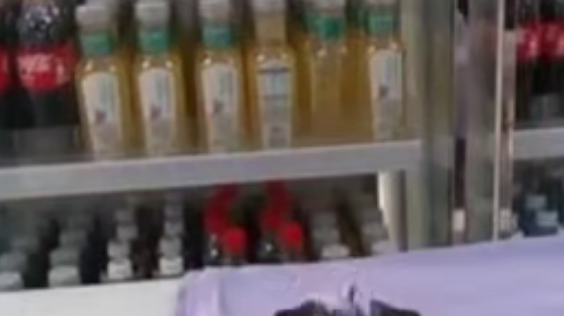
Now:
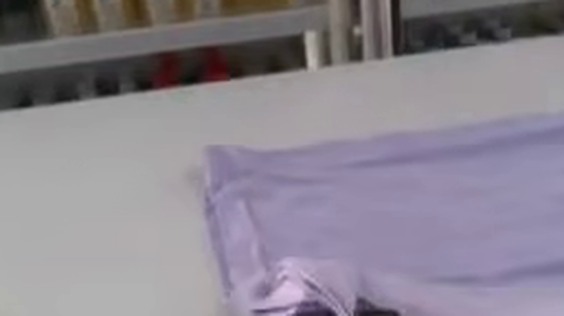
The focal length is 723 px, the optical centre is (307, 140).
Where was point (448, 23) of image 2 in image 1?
[550, 165]
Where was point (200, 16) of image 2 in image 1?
[268, 144]
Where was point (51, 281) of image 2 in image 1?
out of view
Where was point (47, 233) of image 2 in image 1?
out of view
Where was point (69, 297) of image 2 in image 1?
out of view
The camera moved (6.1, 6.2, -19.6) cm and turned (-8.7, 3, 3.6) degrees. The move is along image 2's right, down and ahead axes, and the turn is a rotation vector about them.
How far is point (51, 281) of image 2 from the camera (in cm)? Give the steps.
In image 1: out of view, so can't triangulate
Estimated depth ≈ 38.4 cm
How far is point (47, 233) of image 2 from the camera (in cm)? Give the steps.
In image 1: out of view, so can't triangulate
Estimated depth ≈ 42.6 cm
